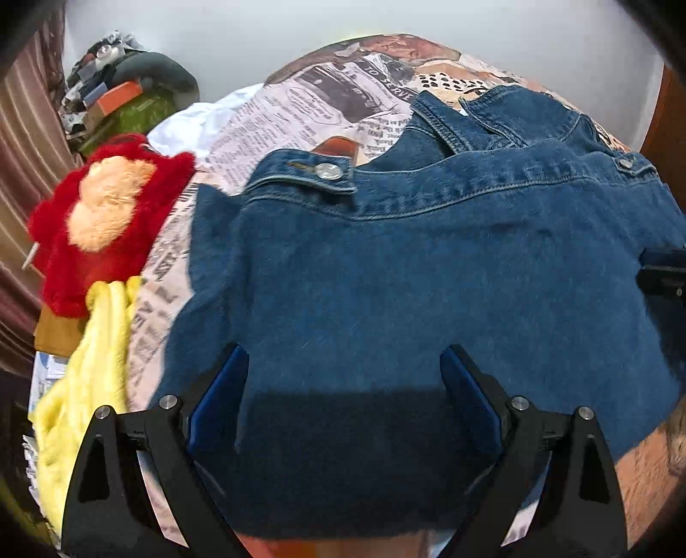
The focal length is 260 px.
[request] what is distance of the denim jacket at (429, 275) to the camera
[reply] 132 millimeters
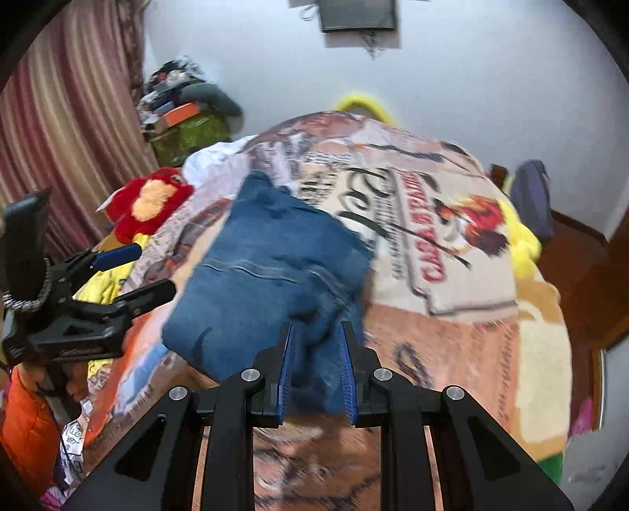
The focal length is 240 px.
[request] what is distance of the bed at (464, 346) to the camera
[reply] 240 millimeters
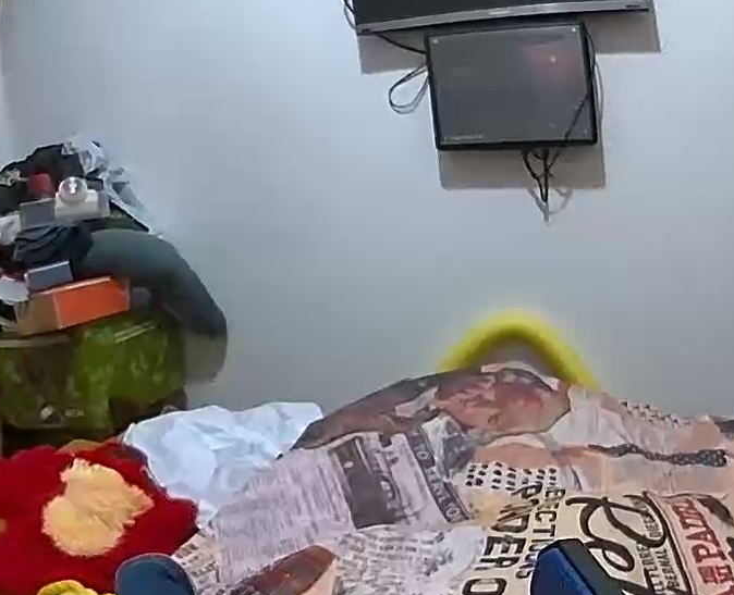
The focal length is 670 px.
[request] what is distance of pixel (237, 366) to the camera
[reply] 2027 millimeters
